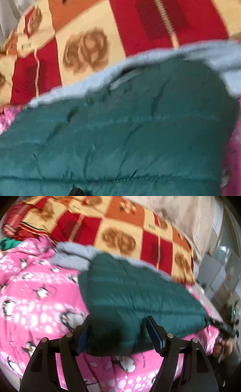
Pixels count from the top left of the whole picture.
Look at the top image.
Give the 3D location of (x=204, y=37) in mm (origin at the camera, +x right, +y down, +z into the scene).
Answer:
(197, -156, 416)

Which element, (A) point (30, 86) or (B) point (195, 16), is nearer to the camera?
(B) point (195, 16)

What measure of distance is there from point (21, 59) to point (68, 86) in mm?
370

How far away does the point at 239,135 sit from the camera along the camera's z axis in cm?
19.8

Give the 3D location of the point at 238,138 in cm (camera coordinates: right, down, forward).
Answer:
(14.2, 4.2, 19.5)

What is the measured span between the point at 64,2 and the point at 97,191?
0.73 metres

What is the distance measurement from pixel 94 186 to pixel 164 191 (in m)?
0.05

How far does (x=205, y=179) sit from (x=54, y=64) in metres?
0.69

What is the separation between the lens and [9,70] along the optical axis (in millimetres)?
761

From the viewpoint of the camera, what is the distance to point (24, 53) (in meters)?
0.79

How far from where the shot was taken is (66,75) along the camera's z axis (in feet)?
2.14

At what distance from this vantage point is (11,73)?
0.76 meters

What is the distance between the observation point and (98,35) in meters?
0.57

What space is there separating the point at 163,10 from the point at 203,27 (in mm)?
118

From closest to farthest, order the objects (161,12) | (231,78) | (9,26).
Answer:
(231,78)
(161,12)
(9,26)

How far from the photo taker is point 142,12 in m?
0.50

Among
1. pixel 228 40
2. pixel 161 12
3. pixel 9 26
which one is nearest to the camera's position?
pixel 228 40

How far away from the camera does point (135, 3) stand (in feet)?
1.66

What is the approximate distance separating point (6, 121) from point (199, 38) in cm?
75.0

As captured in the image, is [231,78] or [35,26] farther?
[35,26]

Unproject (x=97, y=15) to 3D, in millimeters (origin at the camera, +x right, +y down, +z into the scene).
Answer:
(-75, -273, 575)

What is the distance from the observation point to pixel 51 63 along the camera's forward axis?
703 millimetres

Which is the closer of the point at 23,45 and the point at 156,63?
the point at 156,63
